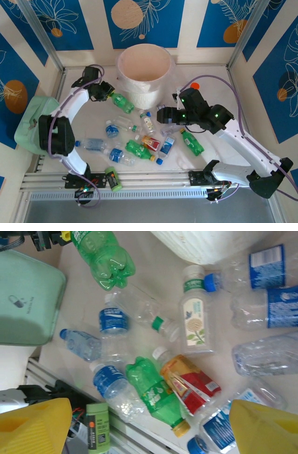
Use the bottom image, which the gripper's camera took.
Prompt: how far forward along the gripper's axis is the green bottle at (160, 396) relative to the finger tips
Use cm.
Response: 17 centimeters.

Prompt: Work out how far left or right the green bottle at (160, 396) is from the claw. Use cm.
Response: Right 2 centimeters.

